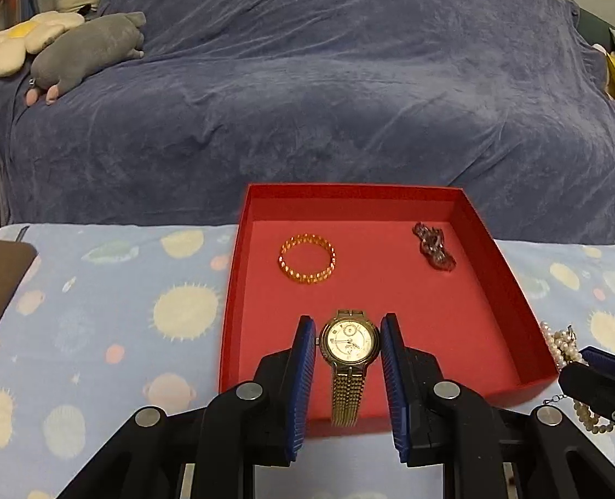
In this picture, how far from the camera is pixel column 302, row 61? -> 845 millimetres
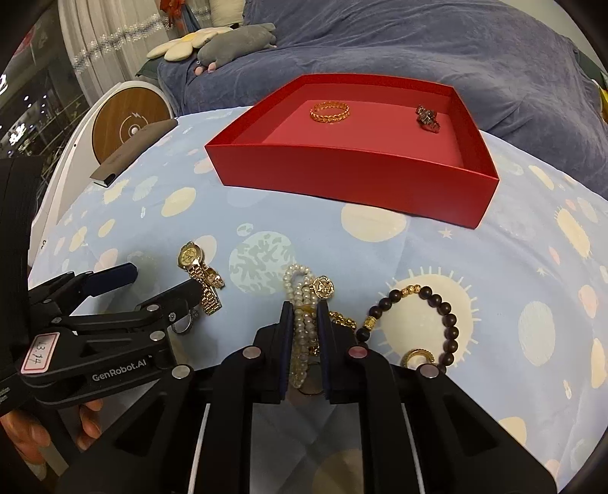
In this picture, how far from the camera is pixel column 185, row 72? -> 819 millimetres
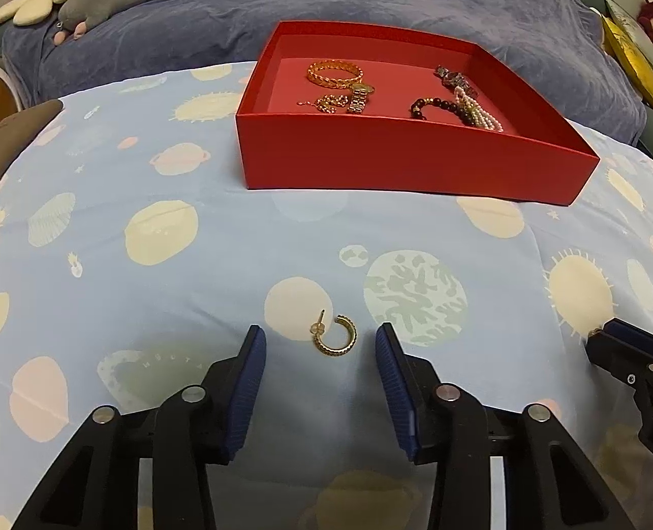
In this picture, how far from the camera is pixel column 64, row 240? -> 146 millimetres
